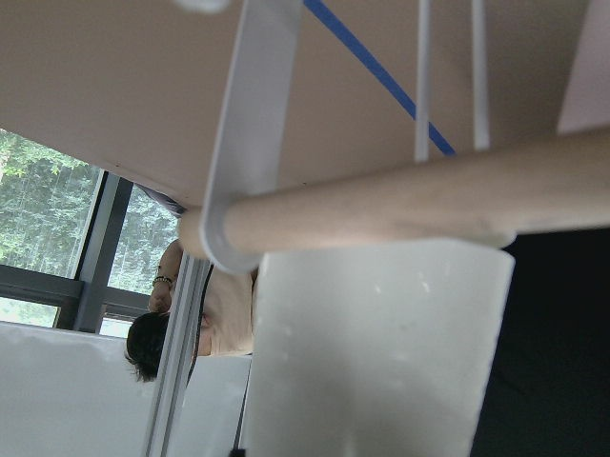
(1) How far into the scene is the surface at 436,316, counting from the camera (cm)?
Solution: 10cm.
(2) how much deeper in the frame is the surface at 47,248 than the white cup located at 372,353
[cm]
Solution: 171cm.
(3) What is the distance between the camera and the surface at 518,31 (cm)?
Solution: 26cm.
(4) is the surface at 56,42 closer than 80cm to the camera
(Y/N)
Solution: Y.
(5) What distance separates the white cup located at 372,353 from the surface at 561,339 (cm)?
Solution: 36cm.
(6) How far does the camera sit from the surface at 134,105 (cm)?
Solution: 39cm.
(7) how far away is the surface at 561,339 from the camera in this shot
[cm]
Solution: 39cm.
